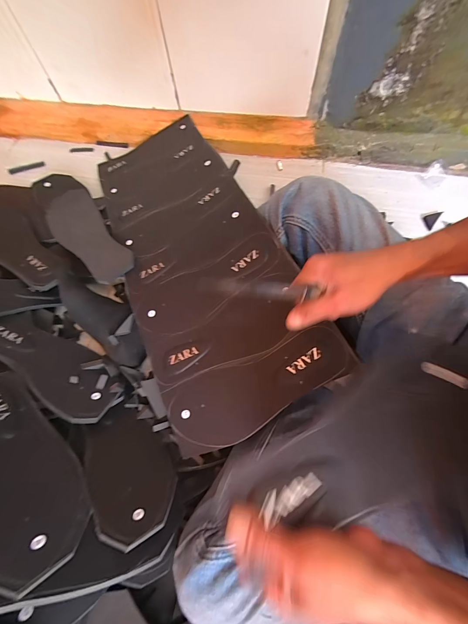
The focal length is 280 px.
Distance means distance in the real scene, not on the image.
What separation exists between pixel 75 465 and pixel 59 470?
0.018 metres

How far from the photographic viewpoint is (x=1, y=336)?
436 millimetres

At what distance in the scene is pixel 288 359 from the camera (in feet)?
1.204

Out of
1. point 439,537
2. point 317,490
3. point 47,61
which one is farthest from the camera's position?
point 47,61

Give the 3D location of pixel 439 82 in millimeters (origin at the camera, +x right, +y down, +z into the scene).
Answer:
(402, -450, 546)

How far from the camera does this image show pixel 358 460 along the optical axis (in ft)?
0.765

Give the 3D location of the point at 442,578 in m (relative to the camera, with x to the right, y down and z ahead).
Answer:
(0.152, 0.194, 0.203)

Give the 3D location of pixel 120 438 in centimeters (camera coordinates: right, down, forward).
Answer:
(-16.3, 18.1, 40.0)

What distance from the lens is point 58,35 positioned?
0.591m

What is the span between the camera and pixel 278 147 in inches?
26.31

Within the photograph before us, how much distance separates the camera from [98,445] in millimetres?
386

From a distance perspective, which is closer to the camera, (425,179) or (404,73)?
(404,73)

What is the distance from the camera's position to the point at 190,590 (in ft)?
0.934

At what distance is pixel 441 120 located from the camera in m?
0.605

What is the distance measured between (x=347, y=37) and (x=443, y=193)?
0.369 meters

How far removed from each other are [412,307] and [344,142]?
0.471m

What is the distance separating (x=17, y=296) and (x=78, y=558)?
40.4cm

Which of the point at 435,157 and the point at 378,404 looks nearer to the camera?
the point at 378,404

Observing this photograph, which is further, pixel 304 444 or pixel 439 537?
pixel 439 537

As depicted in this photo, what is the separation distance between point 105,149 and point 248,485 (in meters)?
0.808

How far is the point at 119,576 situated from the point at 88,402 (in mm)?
208

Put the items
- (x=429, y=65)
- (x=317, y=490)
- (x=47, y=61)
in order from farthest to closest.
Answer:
1. (x=47, y=61)
2. (x=429, y=65)
3. (x=317, y=490)

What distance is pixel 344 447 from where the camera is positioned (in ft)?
0.779
